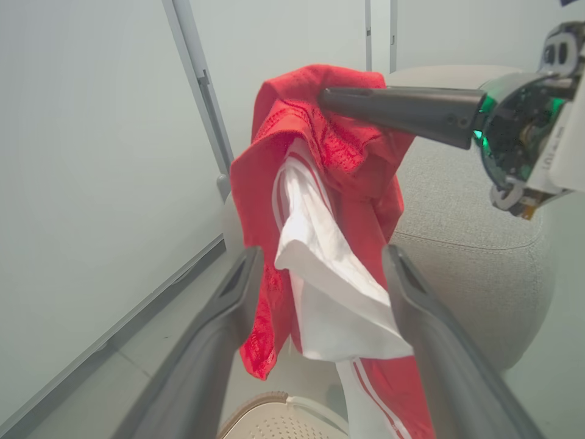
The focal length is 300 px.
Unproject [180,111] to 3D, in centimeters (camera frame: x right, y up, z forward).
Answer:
(-26.8, 26.0, 76.3)

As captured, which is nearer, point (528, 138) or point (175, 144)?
point (528, 138)

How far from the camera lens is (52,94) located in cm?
55.0

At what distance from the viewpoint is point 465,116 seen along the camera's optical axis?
12.2 cm

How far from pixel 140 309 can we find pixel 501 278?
2.557ft

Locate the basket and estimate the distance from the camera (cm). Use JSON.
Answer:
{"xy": [270, 421], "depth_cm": 44.2}

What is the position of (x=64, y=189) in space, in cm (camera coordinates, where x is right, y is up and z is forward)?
(-41.9, 5.4, 59.2)

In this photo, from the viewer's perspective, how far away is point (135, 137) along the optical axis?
684 millimetres

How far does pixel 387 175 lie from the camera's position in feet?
0.533

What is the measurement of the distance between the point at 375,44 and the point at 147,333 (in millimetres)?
1515

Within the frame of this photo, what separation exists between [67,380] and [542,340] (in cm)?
105.0

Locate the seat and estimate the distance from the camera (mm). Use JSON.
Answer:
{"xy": [469, 226], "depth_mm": 361}

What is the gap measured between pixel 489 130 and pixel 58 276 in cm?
73.5

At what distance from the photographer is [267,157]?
154mm

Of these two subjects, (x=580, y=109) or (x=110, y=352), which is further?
(x=110, y=352)

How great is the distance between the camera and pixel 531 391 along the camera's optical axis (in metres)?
0.465

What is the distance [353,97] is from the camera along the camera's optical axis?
14.9 cm

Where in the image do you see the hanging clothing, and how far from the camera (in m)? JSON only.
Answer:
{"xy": [334, 153], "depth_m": 0.161}

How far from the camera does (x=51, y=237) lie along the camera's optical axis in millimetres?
587

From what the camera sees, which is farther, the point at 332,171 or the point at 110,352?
the point at 110,352
